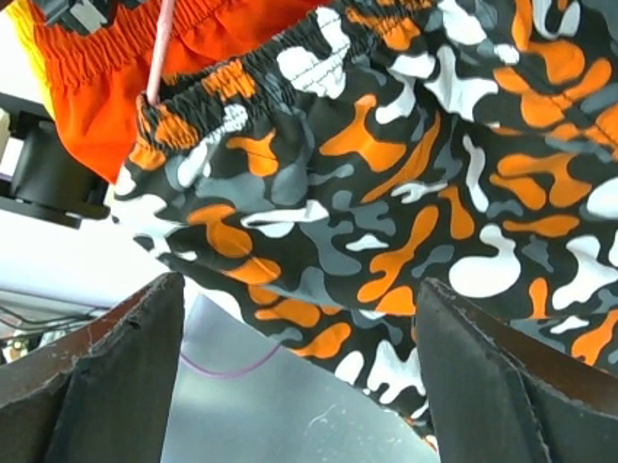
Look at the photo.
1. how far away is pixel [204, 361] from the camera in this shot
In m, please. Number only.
0.907
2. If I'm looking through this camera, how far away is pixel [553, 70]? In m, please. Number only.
0.236
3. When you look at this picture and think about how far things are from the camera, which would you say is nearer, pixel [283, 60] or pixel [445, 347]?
pixel [445, 347]
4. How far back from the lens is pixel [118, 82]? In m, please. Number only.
0.295
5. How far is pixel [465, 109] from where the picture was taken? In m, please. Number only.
0.280
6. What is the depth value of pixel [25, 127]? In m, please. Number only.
0.440
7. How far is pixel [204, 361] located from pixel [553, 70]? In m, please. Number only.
0.772
